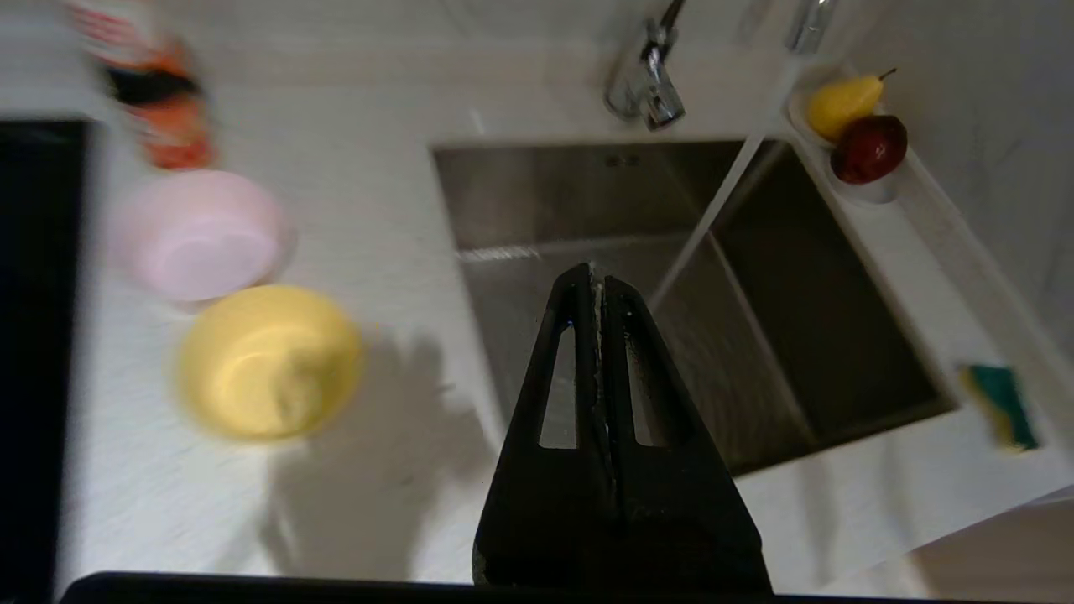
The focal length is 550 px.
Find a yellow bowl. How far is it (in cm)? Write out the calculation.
Location: (270, 355)
Edges: (270, 285), (270, 439)
Span in the image = 439 - 285 = 154 px
True span ~ 11.2 cm
Depth = focal length * true span / span in the image = 550 * 11.2 / 154 = 40.0 cm
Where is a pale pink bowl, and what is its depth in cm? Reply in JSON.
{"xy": [203, 233], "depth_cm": 45.4}
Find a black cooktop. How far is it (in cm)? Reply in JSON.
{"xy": [43, 145], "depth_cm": 45.7}
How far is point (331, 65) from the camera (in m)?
0.567
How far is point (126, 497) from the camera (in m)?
0.357
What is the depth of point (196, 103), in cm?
42.2
